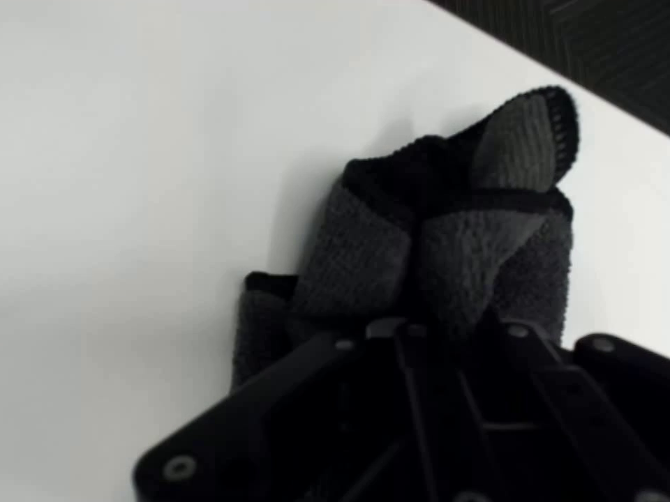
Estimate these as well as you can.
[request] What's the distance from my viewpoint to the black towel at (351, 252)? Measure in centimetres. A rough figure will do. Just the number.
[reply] 15
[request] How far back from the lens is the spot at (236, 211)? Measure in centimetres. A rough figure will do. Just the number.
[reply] 18
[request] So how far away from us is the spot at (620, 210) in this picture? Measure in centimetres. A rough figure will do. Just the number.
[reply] 20
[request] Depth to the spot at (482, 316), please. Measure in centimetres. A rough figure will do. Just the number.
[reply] 14
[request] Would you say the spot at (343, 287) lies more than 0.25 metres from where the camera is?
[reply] No.
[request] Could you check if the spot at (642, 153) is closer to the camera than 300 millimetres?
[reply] Yes.
